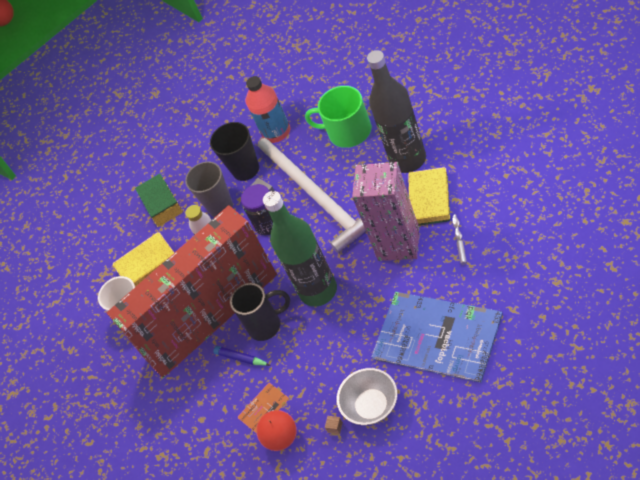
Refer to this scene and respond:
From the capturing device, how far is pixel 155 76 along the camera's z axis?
2.55m

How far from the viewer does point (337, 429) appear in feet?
6.28

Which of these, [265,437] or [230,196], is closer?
[265,437]

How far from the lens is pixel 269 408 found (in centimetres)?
199.4

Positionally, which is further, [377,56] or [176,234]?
[176,234]

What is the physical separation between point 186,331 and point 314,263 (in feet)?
0.92

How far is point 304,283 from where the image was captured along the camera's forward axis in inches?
79.58

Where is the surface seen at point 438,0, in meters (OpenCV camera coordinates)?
(0.262, -0.530, 2.452)

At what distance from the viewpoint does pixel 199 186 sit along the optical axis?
225.1cm

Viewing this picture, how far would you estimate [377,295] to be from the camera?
6.783ft

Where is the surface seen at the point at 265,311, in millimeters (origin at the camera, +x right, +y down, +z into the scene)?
(-99, 130, 2018)

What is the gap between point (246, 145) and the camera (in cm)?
222.3

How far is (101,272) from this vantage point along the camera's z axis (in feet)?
7.45

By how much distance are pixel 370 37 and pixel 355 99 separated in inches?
8.98

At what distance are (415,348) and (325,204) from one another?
1.231 feet

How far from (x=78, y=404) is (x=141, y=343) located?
0.22 metres

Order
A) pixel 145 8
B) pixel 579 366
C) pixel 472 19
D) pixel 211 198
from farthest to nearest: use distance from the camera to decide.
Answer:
pixel 145 8
pixel 472 19
pixel 211 198
pixel 579 366
